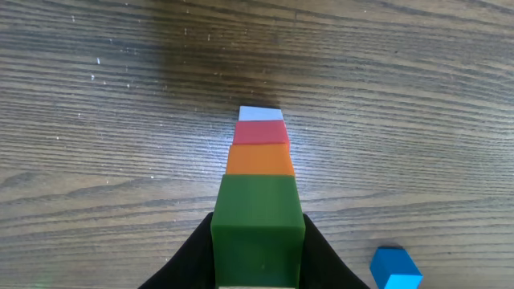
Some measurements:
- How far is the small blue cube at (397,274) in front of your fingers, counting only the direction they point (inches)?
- 2.3 inches
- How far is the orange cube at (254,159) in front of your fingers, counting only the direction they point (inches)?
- 0.7 inches
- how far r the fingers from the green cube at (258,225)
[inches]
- 0.9 inches
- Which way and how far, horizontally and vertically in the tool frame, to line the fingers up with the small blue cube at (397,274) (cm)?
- 10.6 centimeters to the right, then 10.5 centimeters down
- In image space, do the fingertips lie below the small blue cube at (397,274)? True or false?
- False
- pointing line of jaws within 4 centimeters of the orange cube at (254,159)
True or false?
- True
